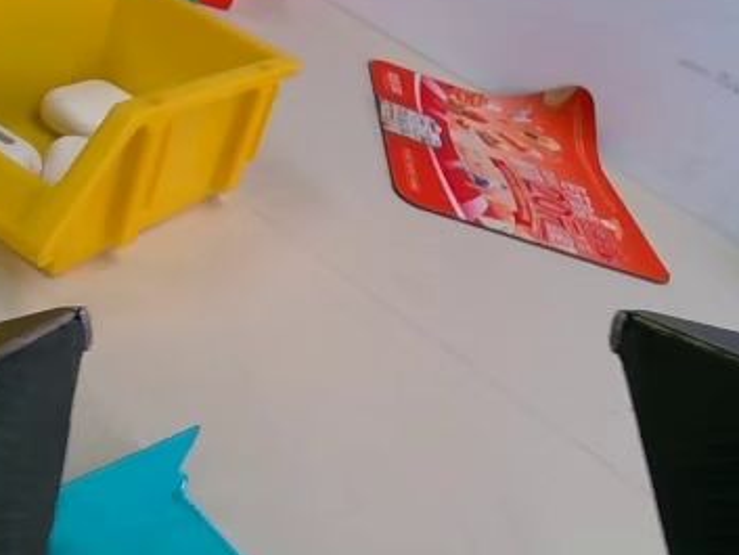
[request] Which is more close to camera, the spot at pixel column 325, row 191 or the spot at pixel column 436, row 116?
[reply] The spot at pixel column 325, row 191, I think.
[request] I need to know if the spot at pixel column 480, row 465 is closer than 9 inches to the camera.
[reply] no
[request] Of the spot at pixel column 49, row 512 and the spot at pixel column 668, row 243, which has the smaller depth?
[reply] The spot at pixel column 49, row 512 is in front.
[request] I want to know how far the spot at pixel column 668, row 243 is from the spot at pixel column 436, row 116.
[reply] The distance is about 8.3 inches.
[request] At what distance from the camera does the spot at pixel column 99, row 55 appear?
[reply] 18.1 inches.
